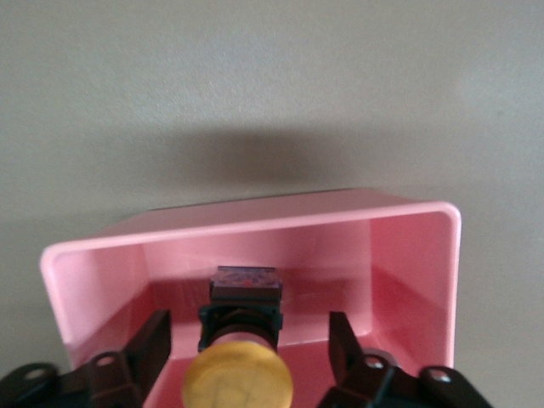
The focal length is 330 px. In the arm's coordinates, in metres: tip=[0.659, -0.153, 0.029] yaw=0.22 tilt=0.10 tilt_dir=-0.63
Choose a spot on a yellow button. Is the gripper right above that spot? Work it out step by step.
Yellow button: pixel (238, 379)
Spot straight below the gripper: (251, 296)
Offset right in the image ≈ -0.005 m
Offset up in the image ≈ 0.013 m (measured in the arm's xy plane; from this camera angle, the point appears below the landing spot)
Image right, in the arm's axes = (cos(yaw), sin(yaw)) = (cos(0.22), sin(0.22)) = (0.976, 0.218)
Image up, in the arm's axes = (-sin(yaw), cos(yaw)) = (-0.218, 0.976)
Move = offset right × image right + offset up × image up = -0.005 × (0.976, 0.218) + 0.013 × (-0.218, 0.976) = (-0.008, 0.012) m
New position = tip + move = (0.659, -0.153) + (-0.008, 0.012) = (0.651, -0.141) m
Length of the move = √((-0.008)² + 0.012²) = 0.014 m
Lined up (within 0.02 m)? 0.014 < 0.02, so yes
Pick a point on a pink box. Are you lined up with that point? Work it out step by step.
Pink box: pixel (408, 271)
Spot straight below the gripper: (251, 296)
Offset right in the image ≈ 0.076 m
Offset up in the image ≈ 0.027 m
Image right, in the arm's axes = (cos(yaw), sin(yaw)) = (cos(0.22), sin(0.22)) = (0.976, 0.218)
Image up, in the arm's axes = (-sin(yaw), cos(yaw)) = (-0.218, 0.976)
Move = offset right × image right + offset up × image up = 0.076 × (0.976, 0.218) + 0.027 × (-0.218, 0.976) = (0.068, 0.043) m
New position = tip + move = (0.659, -0.153) + (0.068, 0.043) = (0.727, -0.110) m
Length of the move = √(0.068² + 0.043²) = 0.080 m
Lined up (within 0.02 m)? 0.080 ≥ 0.02, so no
